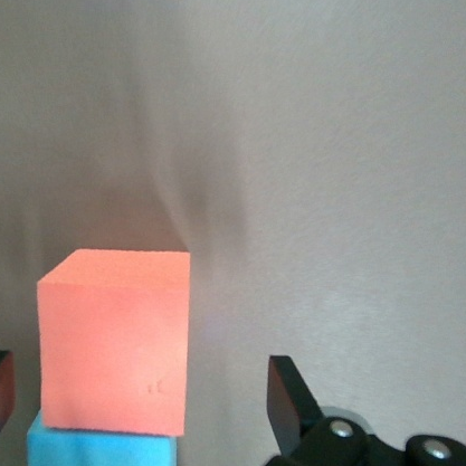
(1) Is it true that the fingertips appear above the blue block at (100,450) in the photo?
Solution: Yes.
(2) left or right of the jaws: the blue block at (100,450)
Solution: I'd say left.
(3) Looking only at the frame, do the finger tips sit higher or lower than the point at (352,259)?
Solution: In the frame, the finger tips appear lower than the point at (352,259).
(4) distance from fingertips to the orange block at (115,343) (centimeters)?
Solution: It measures 1.7 cm.
